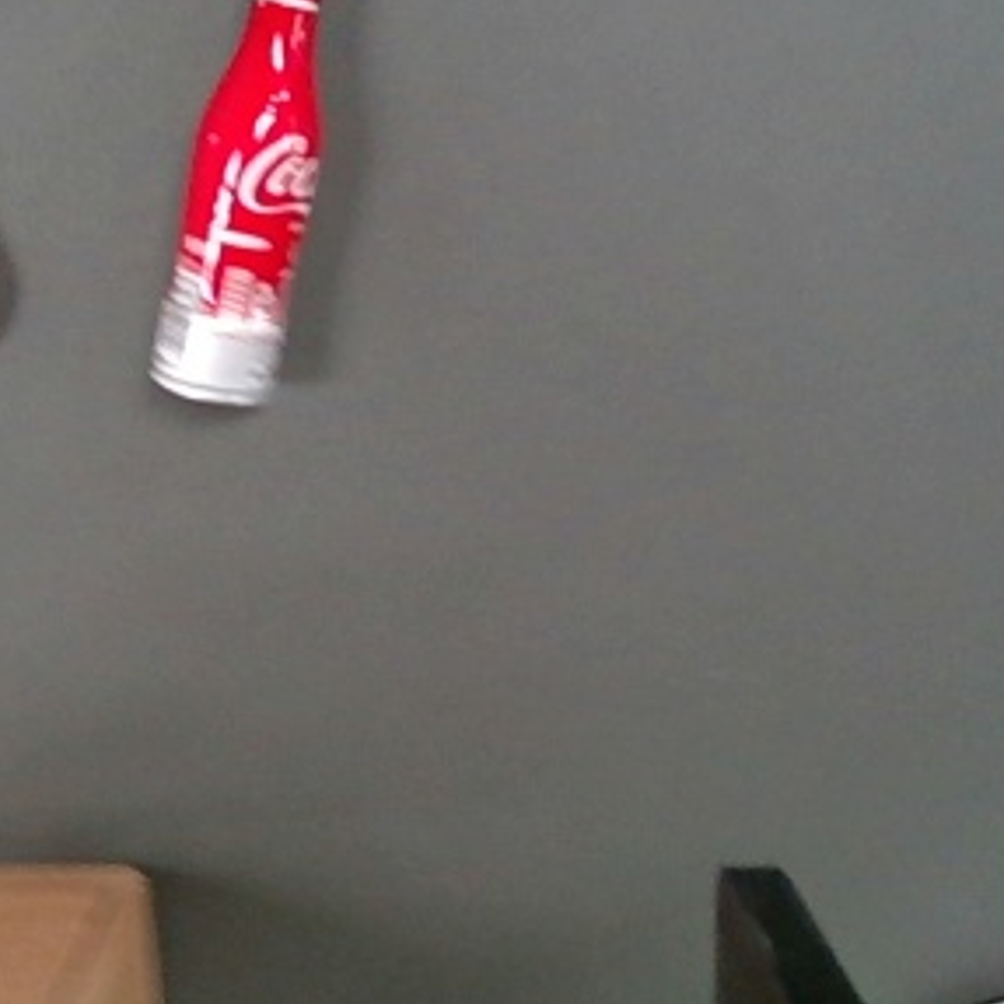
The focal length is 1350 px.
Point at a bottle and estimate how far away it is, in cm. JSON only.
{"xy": [253, 169], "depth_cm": 53.4}
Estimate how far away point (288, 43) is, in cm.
53.5
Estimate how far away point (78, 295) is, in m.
0.583
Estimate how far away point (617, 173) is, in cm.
56.8
